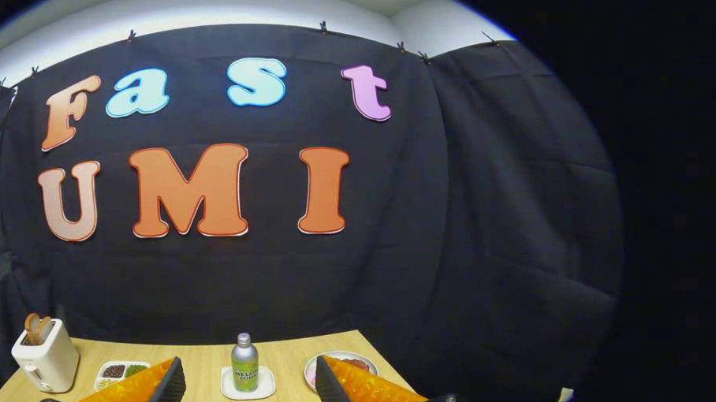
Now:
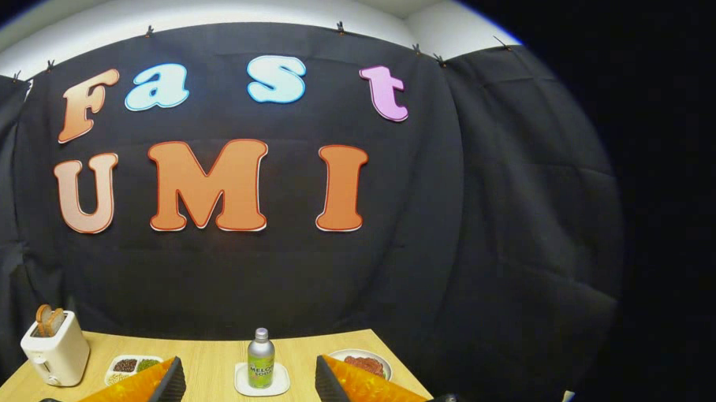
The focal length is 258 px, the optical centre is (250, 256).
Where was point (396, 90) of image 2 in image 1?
[378, 89]
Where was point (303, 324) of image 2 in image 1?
[288, 326]
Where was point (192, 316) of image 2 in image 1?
[178, 321]
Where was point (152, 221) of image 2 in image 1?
[135, 228]
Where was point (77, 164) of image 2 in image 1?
[60, 172]
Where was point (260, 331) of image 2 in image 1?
[242, 336]
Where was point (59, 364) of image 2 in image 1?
[49, 371]
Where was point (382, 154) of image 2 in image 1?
[364, 154]
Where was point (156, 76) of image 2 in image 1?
[137, 81]
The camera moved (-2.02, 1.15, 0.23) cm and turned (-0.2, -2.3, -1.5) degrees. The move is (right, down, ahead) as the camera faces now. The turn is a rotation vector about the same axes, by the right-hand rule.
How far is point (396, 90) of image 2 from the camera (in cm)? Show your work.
Same point in image 1: (378, 89)
Lens distortion: too large to triangulate
Depth by eye ≈ 57.7 cm
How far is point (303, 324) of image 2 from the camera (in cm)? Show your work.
Same point in image 1: (288, 326)
Lens distortion: too large to triangulate
Depth by eye ≈ 84.1 cm
